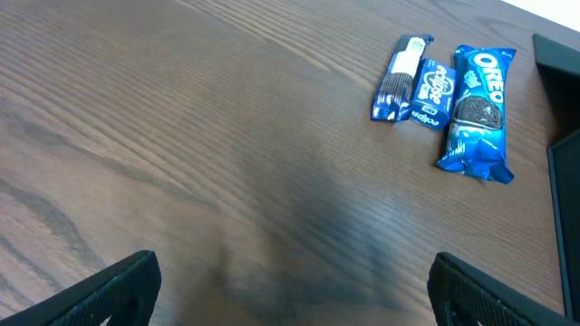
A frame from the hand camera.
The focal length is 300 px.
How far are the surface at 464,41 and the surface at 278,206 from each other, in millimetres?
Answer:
349 mm.
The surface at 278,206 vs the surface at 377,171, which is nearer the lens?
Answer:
The surface at 278,206.
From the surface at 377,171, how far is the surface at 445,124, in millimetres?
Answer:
89 mm.
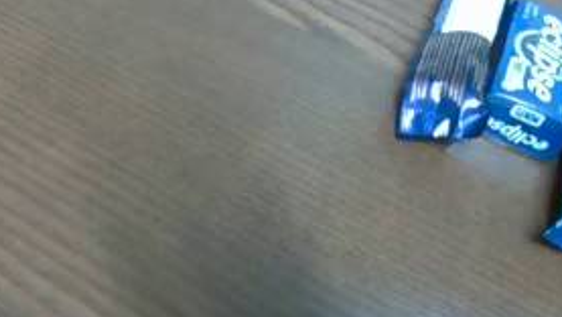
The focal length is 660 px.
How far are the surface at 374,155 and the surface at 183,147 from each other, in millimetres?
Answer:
77 mm.
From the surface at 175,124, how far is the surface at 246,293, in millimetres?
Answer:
75 mm.
